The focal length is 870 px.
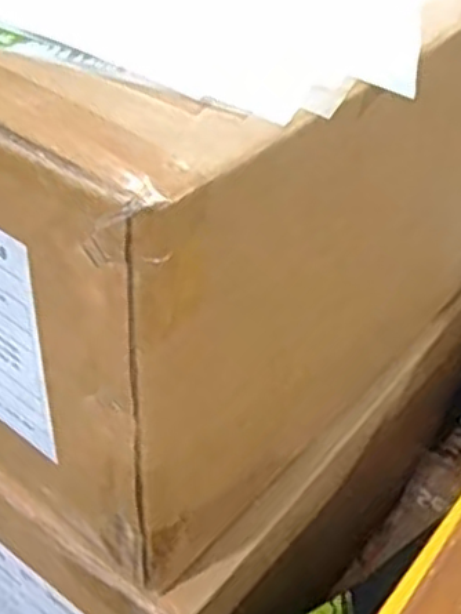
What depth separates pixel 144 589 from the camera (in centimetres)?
48.4

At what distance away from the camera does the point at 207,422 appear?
17.81 inches

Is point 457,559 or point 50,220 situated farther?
point 457,559

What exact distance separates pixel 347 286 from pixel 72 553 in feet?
0.73

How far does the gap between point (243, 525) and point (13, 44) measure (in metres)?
0.30

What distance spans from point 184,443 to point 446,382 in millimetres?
355

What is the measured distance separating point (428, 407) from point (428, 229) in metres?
0.20

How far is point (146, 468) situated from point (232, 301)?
0.306ft

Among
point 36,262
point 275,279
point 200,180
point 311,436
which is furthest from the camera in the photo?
point 311,436

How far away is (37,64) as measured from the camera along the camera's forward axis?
1.327 ft

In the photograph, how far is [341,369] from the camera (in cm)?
56.1

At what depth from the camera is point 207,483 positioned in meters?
0.48

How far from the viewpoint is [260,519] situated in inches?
21.14

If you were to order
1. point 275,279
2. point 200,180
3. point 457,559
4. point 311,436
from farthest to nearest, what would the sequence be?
1. point 311,436
2. point 457,559
3. point 275,279
4. point 200,180

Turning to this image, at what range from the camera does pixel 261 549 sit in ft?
1.76

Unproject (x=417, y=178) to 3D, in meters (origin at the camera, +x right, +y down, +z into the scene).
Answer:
(0.112, -0.077, 0.521)

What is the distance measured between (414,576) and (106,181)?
291mm

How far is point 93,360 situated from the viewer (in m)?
0.40

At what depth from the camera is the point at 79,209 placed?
35.0cm

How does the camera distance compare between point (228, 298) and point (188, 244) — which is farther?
point (228, 298)

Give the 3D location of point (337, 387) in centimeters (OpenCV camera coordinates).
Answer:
(6.8, 5.0, 56.6)

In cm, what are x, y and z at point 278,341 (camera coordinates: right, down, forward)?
(2.6, 1.8, 47.6)

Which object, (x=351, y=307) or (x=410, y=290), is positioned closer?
(x=351, y=307)
